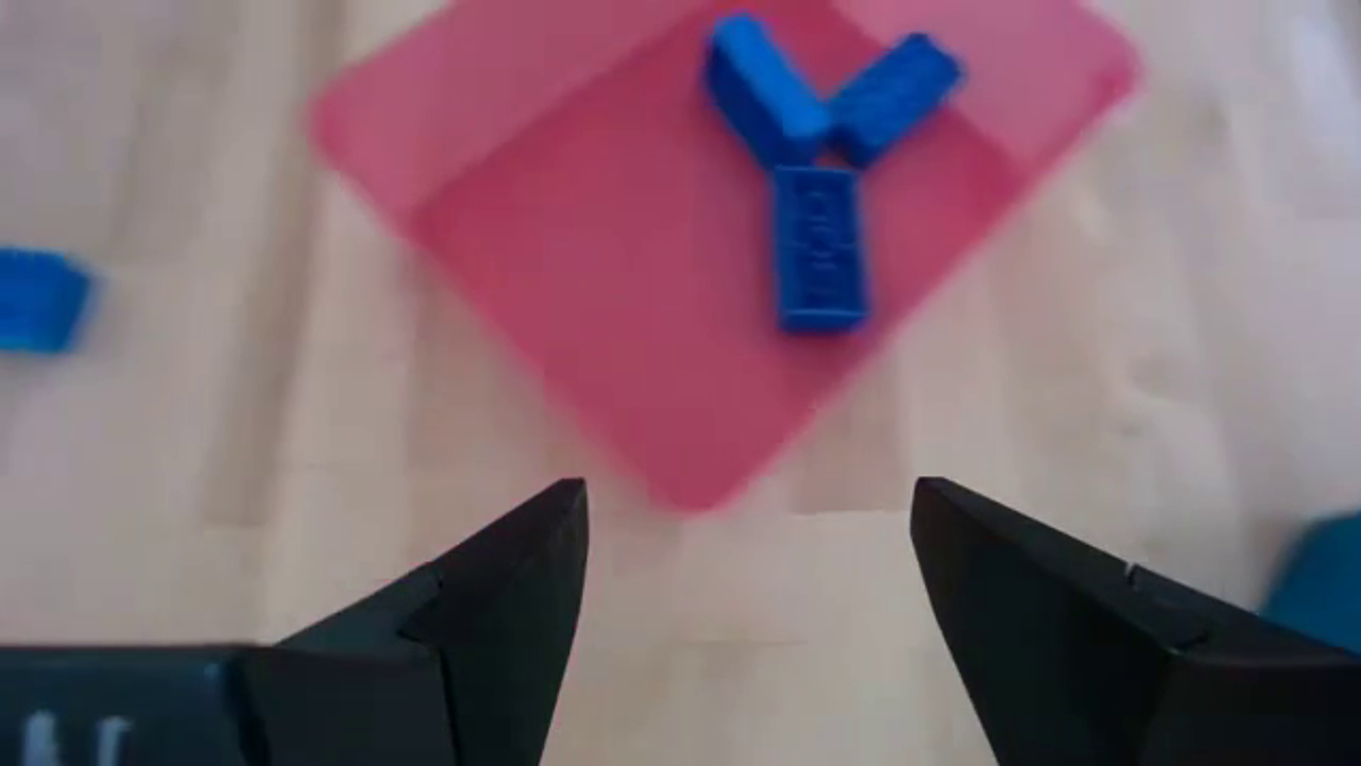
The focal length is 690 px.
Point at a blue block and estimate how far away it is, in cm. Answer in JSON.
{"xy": [773, 107], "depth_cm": 27.2}
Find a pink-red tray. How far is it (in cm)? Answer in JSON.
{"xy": [536, 147], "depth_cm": 29.3}
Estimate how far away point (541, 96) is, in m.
0.29
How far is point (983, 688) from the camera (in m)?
0.09
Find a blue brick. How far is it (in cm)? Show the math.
Position in the image: (900, 88)
Opposite edges: (834, 143), (944, 54)
Size in the image = sqrt((944 - 834)^2 + (143 - 54)^2) = 141 px
Physical size: about 6.5 cm
Depth = focal length * physical size / size in the image = 690 * 6.5 / 141 = 31.8 cm
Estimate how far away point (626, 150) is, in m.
0.30
